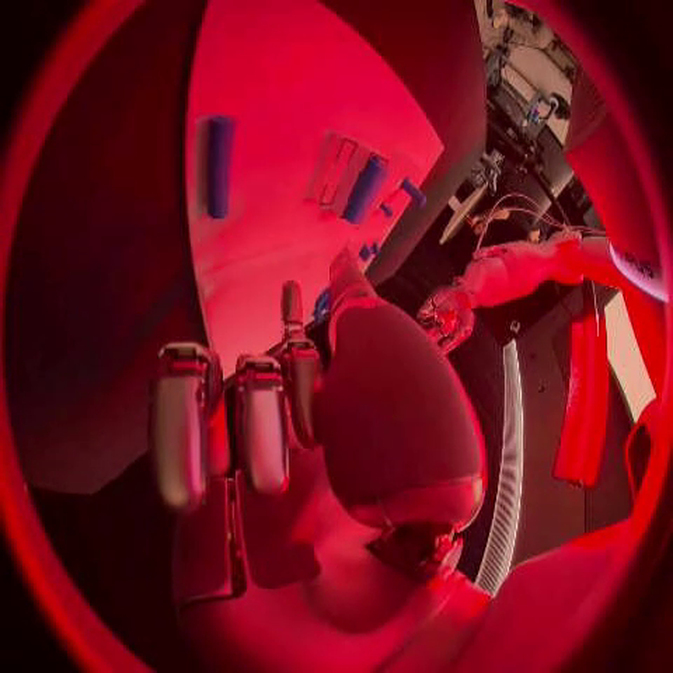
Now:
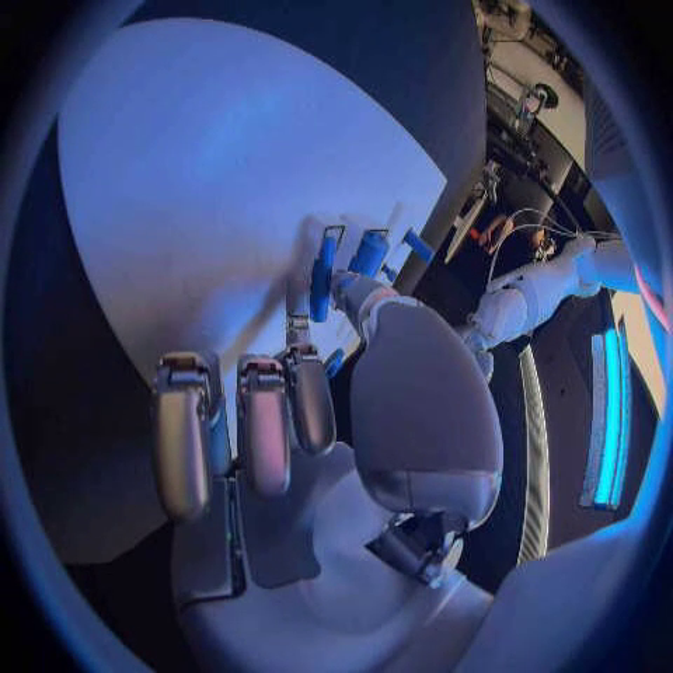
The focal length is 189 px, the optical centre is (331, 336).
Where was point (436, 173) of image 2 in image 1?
[435, 138]
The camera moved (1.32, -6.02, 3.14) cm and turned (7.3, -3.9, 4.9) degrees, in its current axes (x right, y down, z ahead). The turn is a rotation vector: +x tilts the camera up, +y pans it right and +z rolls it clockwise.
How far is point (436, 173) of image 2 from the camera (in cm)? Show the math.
In image 1: (435, 138)
Lens distortion: too large to triangulate
Depth ≈ 19.6 cm
